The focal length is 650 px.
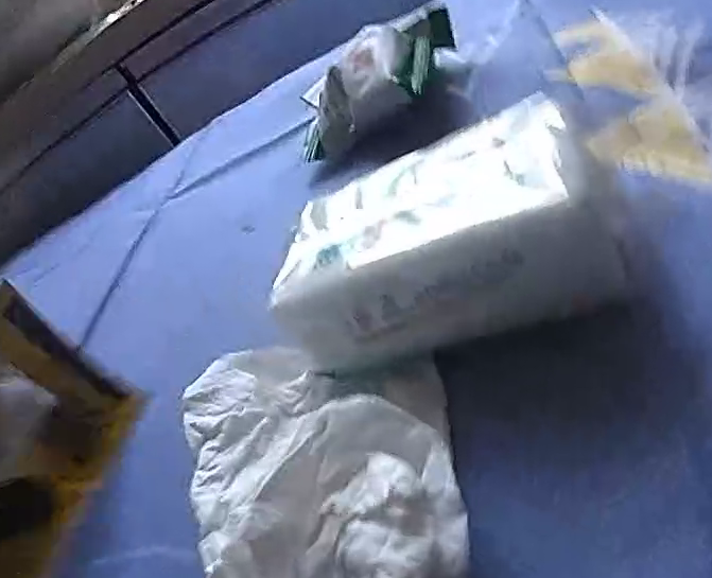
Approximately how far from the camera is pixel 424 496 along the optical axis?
0.13 meters

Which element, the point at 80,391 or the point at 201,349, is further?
the point at 201,349

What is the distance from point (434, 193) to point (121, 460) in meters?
0.17

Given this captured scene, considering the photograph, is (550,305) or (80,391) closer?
(550,305)

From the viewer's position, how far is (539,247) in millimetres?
150

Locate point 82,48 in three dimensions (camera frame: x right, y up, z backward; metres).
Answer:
(-0.294, 0.289, -0.658)

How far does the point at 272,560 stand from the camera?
0.13 meters

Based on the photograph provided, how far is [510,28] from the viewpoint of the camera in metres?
0.33

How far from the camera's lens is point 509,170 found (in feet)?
0.53

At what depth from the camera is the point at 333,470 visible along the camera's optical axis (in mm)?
140

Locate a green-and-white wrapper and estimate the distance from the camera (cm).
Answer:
(380, 76), 28.5 cm

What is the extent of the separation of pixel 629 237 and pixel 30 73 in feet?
2.62

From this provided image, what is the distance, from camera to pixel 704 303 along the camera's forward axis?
0.16 m

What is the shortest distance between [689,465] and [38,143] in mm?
754

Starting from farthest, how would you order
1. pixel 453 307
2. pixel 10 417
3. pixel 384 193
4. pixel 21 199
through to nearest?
1. pixel 21 199
2. pixel 10 417
3. pixel 384 193
4. pixel 453 307

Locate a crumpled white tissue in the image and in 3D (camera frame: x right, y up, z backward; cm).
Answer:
(332, 564), at (-0.4, -5.6, -12.3)

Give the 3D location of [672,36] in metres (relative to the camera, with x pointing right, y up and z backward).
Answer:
(0.137, 0.117, -0.246)

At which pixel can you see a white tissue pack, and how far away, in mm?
(449, 246), 156 mm

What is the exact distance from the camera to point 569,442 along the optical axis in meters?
0.15

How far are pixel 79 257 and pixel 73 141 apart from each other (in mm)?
301
